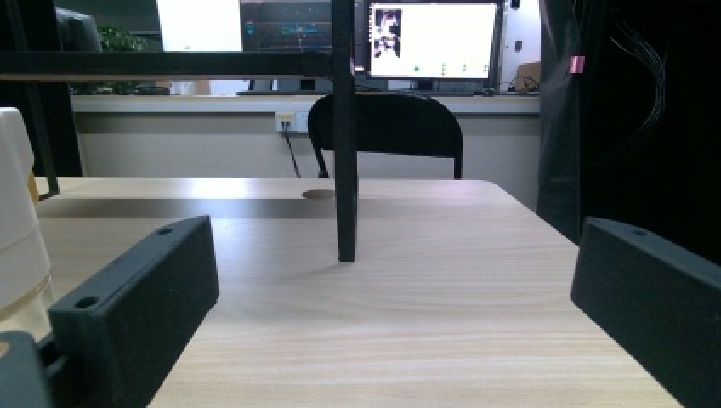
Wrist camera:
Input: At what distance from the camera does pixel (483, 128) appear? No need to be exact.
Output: ~1.5 meters
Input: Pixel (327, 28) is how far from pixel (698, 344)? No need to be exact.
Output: ~1.9 meters
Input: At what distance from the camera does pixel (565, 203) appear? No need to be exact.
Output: ~1.3 meters
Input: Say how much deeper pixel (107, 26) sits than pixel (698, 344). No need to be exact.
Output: ~3.8 meters
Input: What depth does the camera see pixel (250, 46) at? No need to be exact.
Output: ~1.8 meters
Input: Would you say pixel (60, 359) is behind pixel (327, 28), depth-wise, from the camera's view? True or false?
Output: False
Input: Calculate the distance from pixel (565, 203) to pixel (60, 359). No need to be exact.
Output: ~1.4 meters
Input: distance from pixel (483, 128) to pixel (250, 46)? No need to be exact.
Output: ~1.2 meters
